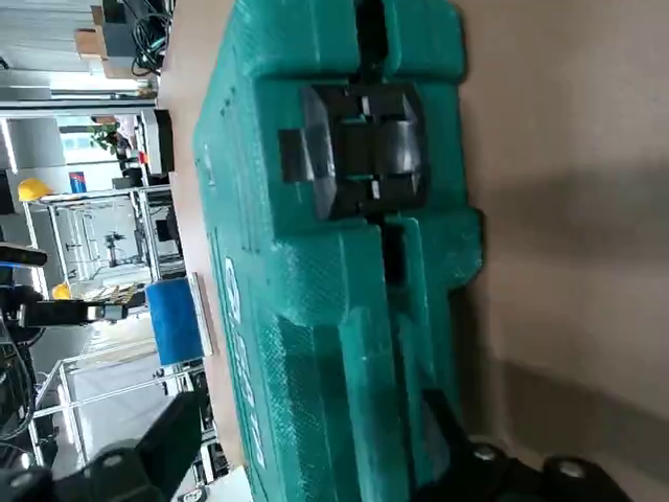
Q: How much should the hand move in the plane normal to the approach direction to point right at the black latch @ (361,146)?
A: Right 1.7 cm, up 9.2 cm.
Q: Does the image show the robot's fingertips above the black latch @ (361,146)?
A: No.
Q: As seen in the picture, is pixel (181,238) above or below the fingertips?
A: Above.
